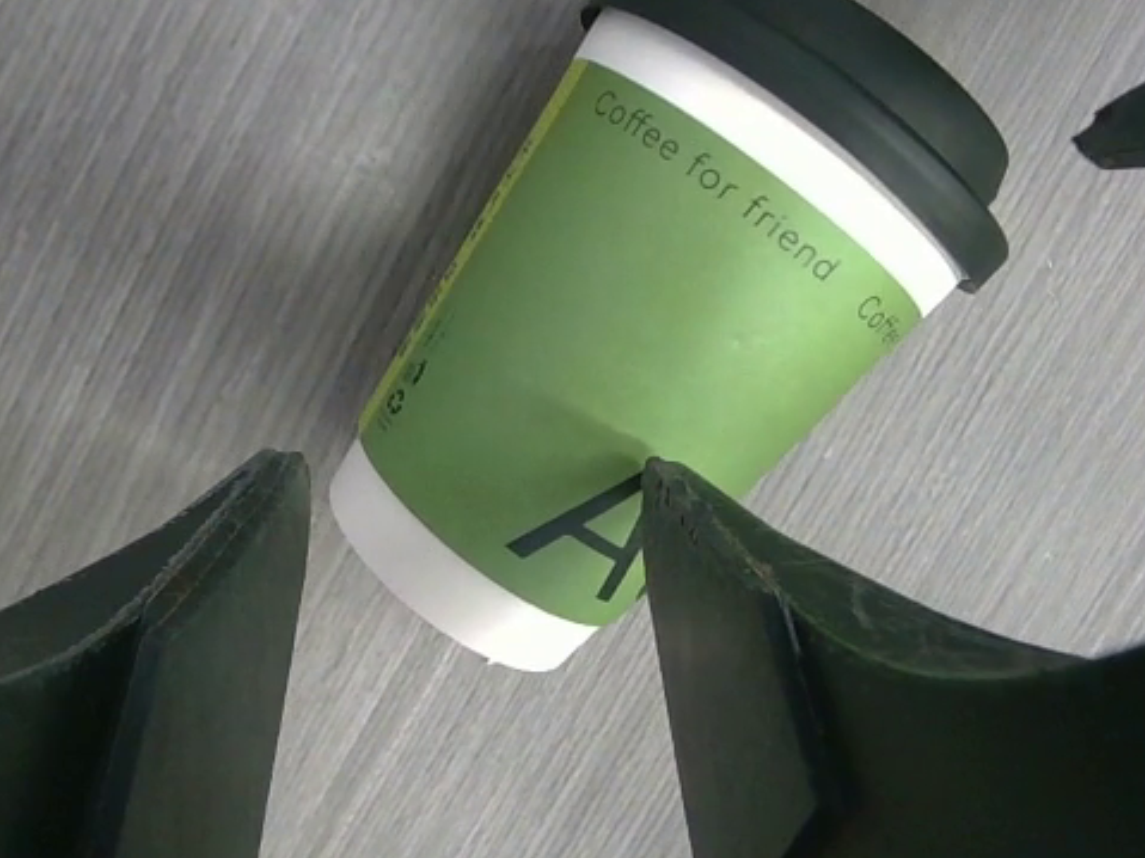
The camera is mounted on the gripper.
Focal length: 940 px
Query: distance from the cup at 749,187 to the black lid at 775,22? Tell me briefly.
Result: It comes to 25 mm.
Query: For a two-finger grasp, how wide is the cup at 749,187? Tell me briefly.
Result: Around 69 mm across.
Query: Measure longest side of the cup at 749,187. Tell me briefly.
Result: It's 123 mm long.
